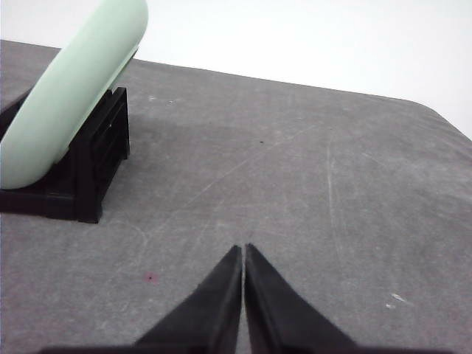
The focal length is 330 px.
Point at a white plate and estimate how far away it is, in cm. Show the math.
Position in the image: (85, 68)
Edge pixels: (43, 74), (93, 108)
Span in the image = sqrt((93 - 43)**2 + (108 - 74)**2) = 60 px
True span ~ 3.9 cm
Depth = focal length * true span / span in the image = 330 * 3.9 / 60 = 21.4 cm
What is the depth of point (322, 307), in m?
0.249
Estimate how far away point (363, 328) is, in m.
0.241
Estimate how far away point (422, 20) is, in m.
0.628
